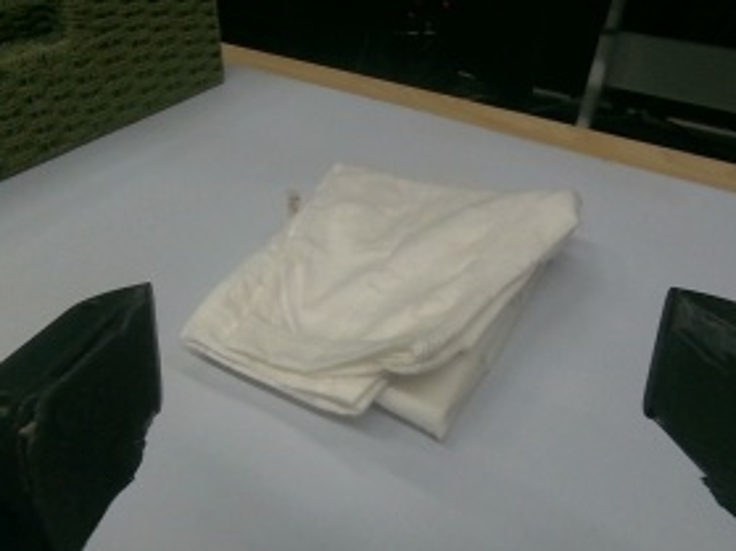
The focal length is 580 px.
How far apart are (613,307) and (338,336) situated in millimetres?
149

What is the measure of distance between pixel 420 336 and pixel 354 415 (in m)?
0.039

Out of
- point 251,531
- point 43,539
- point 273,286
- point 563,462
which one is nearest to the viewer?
point 43,539

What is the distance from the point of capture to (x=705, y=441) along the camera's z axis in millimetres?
79

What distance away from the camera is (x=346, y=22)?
5.850 feet

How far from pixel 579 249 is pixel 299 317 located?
6.98 inches

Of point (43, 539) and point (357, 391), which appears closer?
point (43, 539)

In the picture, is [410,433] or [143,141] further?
[143,141]

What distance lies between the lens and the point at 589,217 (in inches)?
14.53

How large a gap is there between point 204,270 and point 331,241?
0.073 metres

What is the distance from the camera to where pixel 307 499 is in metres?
0.209

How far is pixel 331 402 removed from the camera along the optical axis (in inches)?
8.78

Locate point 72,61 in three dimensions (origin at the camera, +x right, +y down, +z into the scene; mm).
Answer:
(-207, -150, 394)

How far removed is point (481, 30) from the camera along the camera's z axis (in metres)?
1.835

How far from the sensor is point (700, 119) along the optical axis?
6.342ft

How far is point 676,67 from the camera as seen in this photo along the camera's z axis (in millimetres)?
1560

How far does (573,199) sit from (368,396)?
15.9 centimetres

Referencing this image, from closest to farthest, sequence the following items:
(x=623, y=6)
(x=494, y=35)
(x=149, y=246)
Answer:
(x=149, y=246) → (x=623, y=6) → (x=494, y=35)

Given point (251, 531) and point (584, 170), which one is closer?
point (251, 531)

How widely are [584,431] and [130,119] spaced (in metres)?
0.400

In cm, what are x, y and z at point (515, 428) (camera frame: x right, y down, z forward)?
(6.1, 6.3, 23.8)

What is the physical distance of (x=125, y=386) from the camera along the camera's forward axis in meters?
0.076

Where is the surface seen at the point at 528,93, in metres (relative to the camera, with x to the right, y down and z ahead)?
(0.503, -0.571, 1.828)
